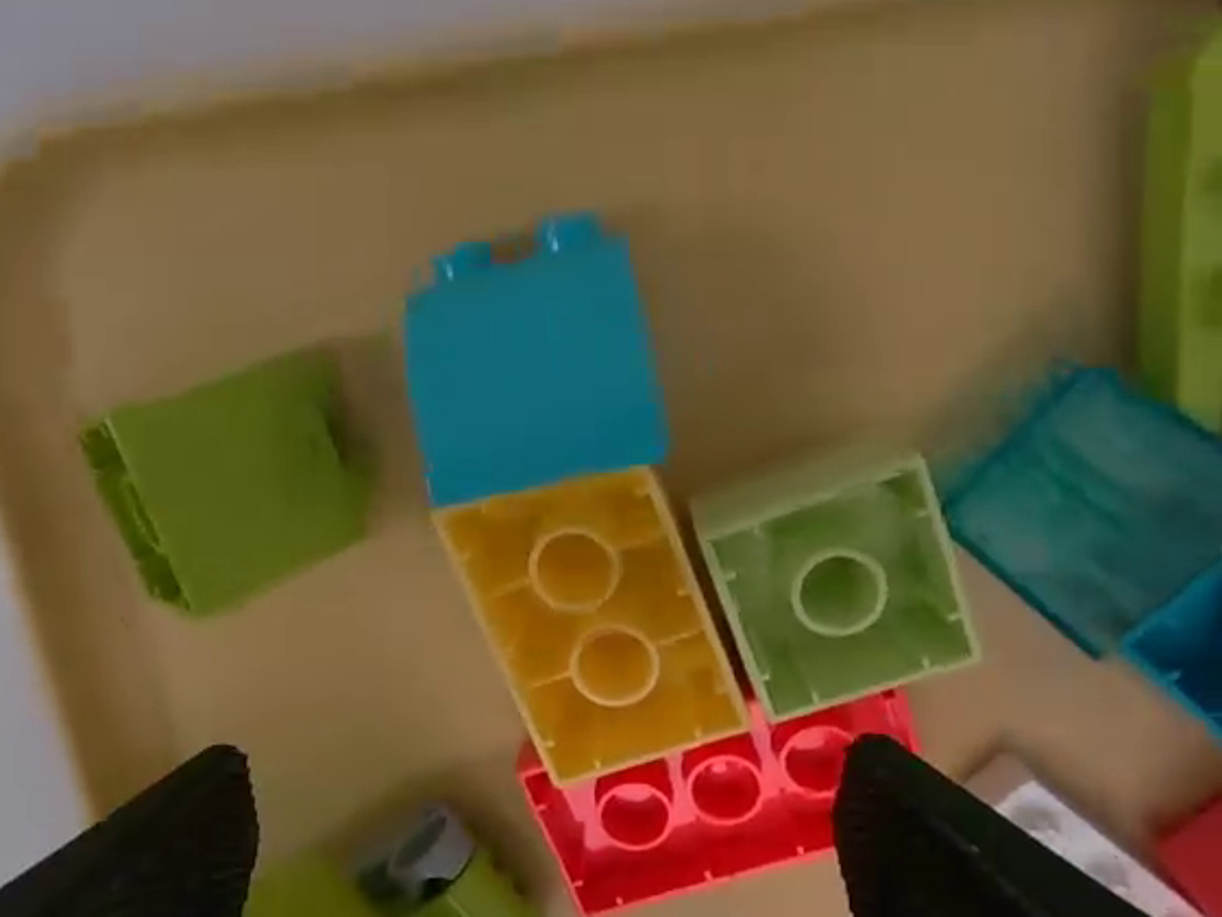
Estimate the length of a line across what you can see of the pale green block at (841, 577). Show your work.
True span ~ 3.3 cm
Endpoints: (726, 613), (949, 545)
Span in the image = sqrt((949 - 726)**2 + (613 - 545)**2) = 233 px
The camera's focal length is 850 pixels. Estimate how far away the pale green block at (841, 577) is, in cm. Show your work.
Depth = focal length * true span / span in the image = 850 * 3.3 / 233 = 12.0 cm
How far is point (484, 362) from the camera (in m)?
0.118
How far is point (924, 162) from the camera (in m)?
0.132
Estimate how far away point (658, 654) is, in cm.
13.2
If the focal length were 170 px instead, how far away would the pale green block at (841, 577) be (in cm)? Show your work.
Depth = focal length * true span / span in the image = 170 * 3.3 / 233 = 2.4 cm
